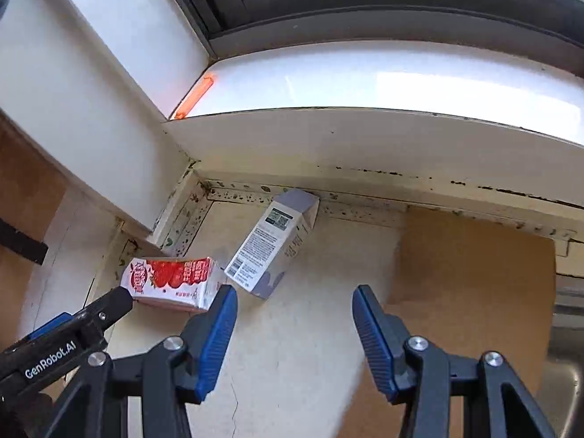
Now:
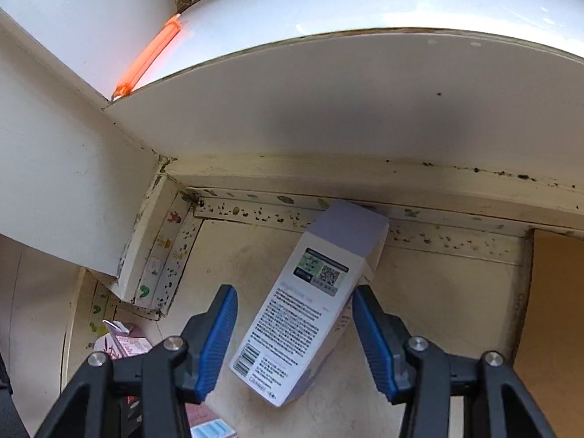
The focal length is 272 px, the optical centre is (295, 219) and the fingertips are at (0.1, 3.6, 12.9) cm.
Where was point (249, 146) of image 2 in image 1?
[248, 156]
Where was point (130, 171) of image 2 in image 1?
[170, 165]
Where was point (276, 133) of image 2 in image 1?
[267, 151]
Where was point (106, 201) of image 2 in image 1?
[153, 181]
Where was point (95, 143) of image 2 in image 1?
[152, 143]
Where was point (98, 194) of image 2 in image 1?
[148, 176]
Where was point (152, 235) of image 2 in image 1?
[179, 207]
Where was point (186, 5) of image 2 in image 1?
[214, 60]
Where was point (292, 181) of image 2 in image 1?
[271, 177]
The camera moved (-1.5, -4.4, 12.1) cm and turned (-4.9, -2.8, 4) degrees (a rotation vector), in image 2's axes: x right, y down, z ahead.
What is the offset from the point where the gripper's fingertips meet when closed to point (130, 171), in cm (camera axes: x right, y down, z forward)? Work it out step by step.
In image 1: (170, 165)
Lens distortion: too large to triangulate
Estimated depth ≈ 17.3 cm
Right of the camera ≈ -12.2 cm
Down from the camera ≈ -3.6 cm
From the fingertips = (right, down, depth) − fingertips = (-12.2, -3.6, 17.3) − (0.1, 3.6, 12.9) = (-12.3, -7.2, 4.4) cm
Is that point where the fingertips would close? no
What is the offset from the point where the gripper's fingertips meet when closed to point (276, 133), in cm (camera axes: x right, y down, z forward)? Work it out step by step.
In image 1: (267, 151)
Lens distortion: small
Corrected for the turn = (267, 151) rotated by (4.9, 2.8, -4) degrees = (274, 128)
Parallax in y = 128 − 133 = -5 px, too small to triangulate
Estimated depth ≈ 12.8 cm
Right of the camera ≈ -0.9 cm
Down from the camera ≈ -4.2 cm
From the fingertips = (right, down, depth) − fingertips = (-0.9, -4.2, 12.8) − (0.1, 3.6, 12.9) = (-1.0, -7.8, -0.1) cm
Is that point where the fingertips would close? no
